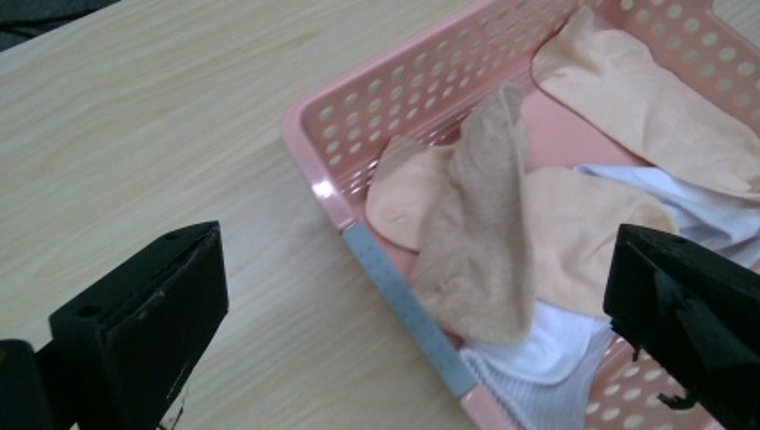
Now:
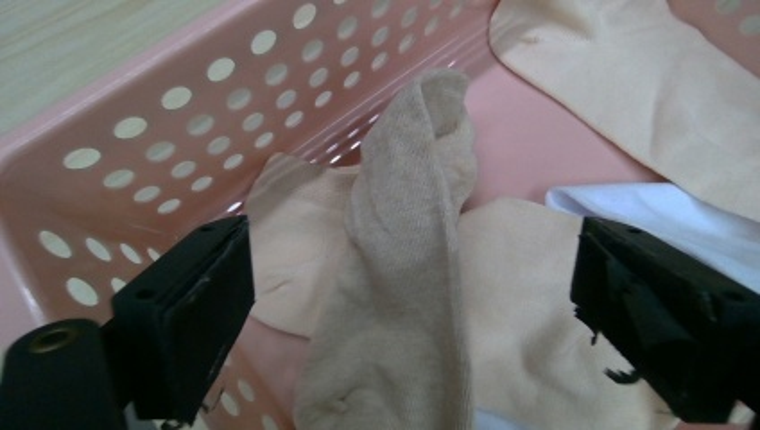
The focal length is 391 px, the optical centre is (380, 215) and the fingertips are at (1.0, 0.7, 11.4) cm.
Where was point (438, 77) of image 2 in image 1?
[510, 87]
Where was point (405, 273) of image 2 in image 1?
[490, 198]
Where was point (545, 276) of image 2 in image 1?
[574, 212]
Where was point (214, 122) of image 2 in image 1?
[380, 105]
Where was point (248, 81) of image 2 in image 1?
[404, 82]
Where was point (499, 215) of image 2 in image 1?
[544, 176]
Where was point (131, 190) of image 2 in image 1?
[329, 141]
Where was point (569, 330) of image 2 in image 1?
[590, 242]
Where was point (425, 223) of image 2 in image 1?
[505, 165]
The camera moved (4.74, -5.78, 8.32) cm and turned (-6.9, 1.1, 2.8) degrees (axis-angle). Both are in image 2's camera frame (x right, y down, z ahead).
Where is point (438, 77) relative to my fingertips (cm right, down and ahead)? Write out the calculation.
Match in image 1: (510, 87)
Lens distortion: small
Corrected for the turn = (510, 87) rotated by (6.9, -1.1, -2.8) degrees = (500, 27)
Shift in x = 500 - 438 = 62 px
Pixels from centre = 500 - 380 = 120 px
Depth = (focal length · move right - pixels from centre · move ahead) / shift = (391 · 4.74 - 120 · 8.32) / 62 = (1853.34 - 998.4) / 62 = 854.94 / 62 = 13.8 cm
Right of the camera = (x - centre x) · depth / focal length = (438 - 380) · 13.8 / 391 = 2.0 cm
Down from the camera = (y - centre y) · depth / focal length = (77 - 215) · 13.8 / 391 = -4.9 cm
Offset = (right, down, depth) - fingertips = (2.0, -4.9, 13.8) - (1.0, 0.7, 11.4) = (1.0, -5.6, 2.4) cm
Would closing now pinch that exact spot? no
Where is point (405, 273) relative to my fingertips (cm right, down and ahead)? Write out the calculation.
Match in image 1: (490, 198)
Lens distortion: small
Corrected for the turn = (490, 198) rotated by (6.9, -1.1, -2.8) degrees = (481, 145)
Shift in y = 145 - 273 = -128 px
Pixels from centre = 145 - 215 = -70 px
Depth = (focal length · move down - pixels from centre · move ahead) / shift = (391 · (-5.78) - (-70) · 8.32) / (-128) = (-2259.98 - (-582.4)) / (-128) = -1677.58 / (-128) = 13.1 cm
Right of the camera = (x - centre x) · depth / focal length = (405 - 380) · 13.1 / 391 = 0.8 cm
Down from the camera = (y - centre y) · depth / focal length = (273 - 215) · 13.1 / 391 = 1.9 cm
Offset = (right, down, depth) - fingertips = (0.8, 1.9, 13.1) - (1.0, 0.7, 11.4) = (-0.2, 1.2, 1.7) cm
Would closing now pinch that exact spot? maybe
